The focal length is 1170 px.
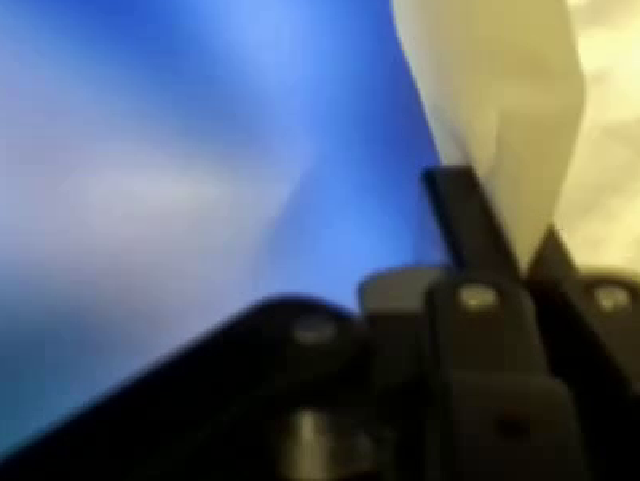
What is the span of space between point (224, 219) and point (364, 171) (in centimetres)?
2.5

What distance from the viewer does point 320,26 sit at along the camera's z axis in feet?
0.56

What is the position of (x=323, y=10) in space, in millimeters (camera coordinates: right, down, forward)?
(0, -34, 170)

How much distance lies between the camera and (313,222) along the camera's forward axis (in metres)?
0.17

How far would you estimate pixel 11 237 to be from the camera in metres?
0.14

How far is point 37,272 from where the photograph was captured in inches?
5.60

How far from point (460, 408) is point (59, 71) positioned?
7.2cm

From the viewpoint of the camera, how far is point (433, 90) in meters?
0.17

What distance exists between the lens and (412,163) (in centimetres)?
17.6

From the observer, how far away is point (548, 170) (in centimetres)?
16.2

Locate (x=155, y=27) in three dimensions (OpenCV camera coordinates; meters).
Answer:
(-0.022, -0.028, 0.154)

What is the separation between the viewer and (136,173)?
150 mm

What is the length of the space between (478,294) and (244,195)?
0.136ft

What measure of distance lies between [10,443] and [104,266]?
0.079ft

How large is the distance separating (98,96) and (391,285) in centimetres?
4.4

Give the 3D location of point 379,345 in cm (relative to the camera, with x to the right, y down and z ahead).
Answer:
(0.6, 1.1, 12.9)

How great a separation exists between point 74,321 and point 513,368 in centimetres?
5.7

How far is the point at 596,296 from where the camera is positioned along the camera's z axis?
5.16 inches
